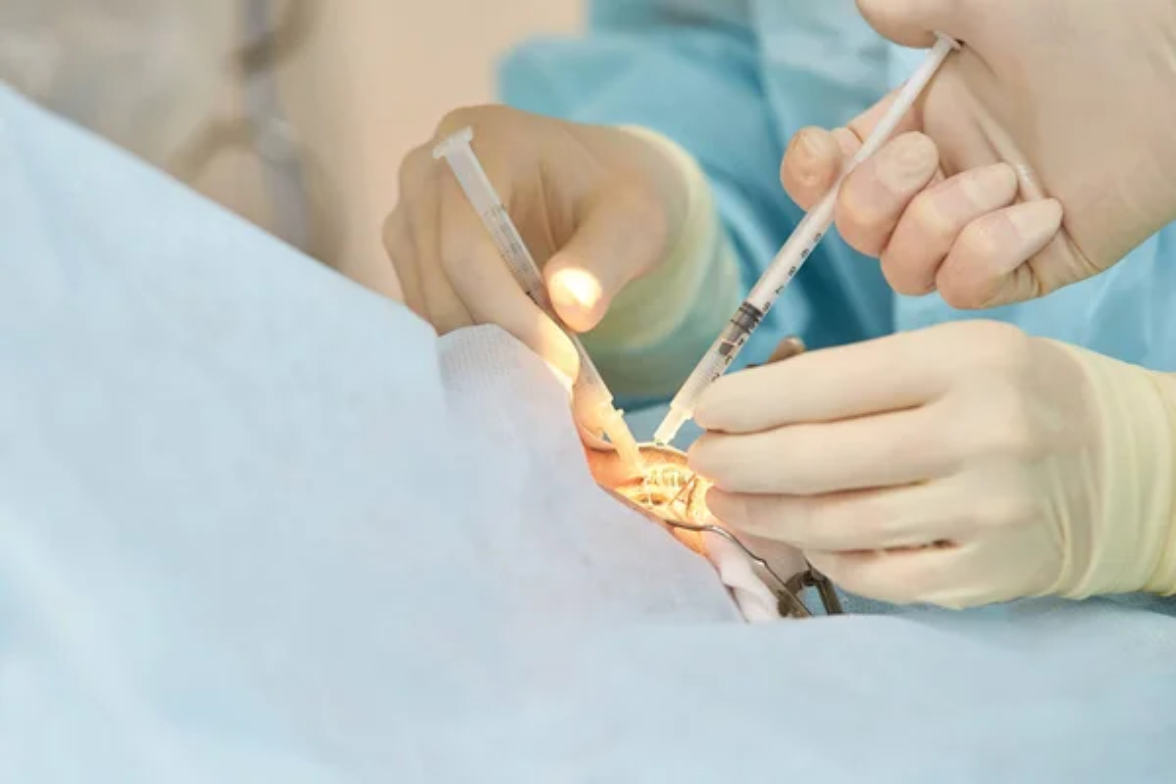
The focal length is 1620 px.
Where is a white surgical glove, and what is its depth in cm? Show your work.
Pixel: (581, 244)
Endpoints: (400, 185), (737, 302)
Size in the image = √((737 - 400)² + (302 - 185)²) = 357 px
Real size ≈ 9.2 cm
Depth = focal length × real size / size in the image = 1620 × 9.2 / 357 = 41.7 cm
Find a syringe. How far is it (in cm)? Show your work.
Pixel: (790, 255)
Endpoints: (657, 440), (947, 40)
Size in the image = √((947 - 657)² + (440 - 40)²) = 494 px
Real size ≈ 11.1 cm
Depth = focal length × real size / size in the image = 1620 × 11.1 / 494 = 36.4 cm
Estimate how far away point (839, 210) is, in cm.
36.7
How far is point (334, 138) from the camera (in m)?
0.431
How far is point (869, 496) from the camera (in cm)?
32.4
